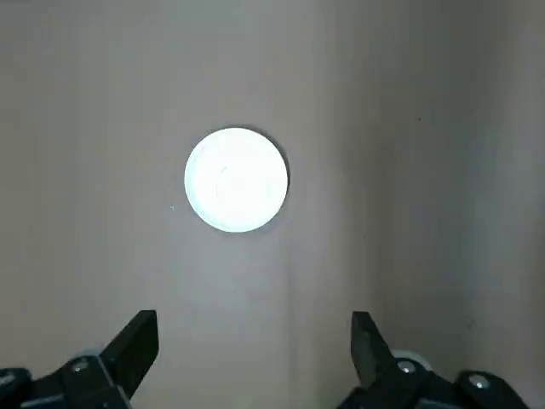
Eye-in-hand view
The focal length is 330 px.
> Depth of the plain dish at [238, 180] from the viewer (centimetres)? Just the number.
59.5
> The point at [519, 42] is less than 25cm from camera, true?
No.
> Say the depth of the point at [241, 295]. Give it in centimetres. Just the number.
63.2
